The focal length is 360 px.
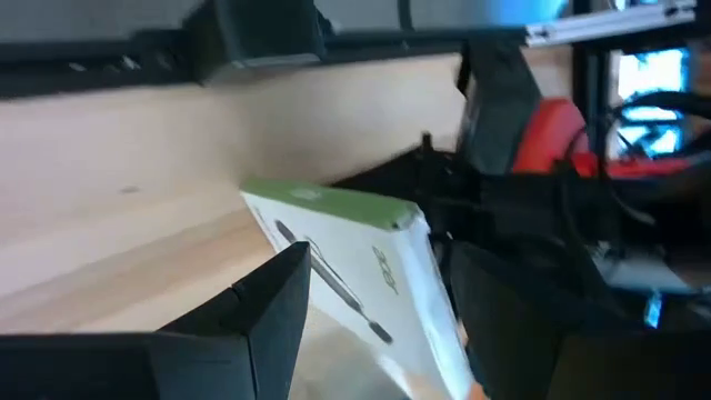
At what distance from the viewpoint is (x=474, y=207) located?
167mm

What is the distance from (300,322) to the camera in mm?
92

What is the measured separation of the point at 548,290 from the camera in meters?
0.073

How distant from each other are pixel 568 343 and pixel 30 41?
19.1 cm

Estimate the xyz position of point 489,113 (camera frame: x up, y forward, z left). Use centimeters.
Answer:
(3.0, 12.7, -4.8)

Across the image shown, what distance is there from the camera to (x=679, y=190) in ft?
0.488

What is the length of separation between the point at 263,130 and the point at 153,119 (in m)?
0.054

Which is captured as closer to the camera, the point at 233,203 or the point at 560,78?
the point at 233,203

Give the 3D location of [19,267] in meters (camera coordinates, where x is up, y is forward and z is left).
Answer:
(-0.026, 0.140, 0.131)

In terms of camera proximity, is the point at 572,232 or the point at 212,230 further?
the point at 212,230

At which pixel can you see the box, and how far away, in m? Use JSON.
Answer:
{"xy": [356, 256], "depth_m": 0.133}

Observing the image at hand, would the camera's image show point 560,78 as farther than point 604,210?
Yes

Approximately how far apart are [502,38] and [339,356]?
0.997ft

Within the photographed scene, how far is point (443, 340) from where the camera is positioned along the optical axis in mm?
131

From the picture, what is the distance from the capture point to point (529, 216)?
0.551 feet

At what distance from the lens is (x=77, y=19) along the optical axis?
0.141 meters

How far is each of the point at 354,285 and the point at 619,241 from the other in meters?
0.122

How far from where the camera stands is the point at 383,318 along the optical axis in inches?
5.85
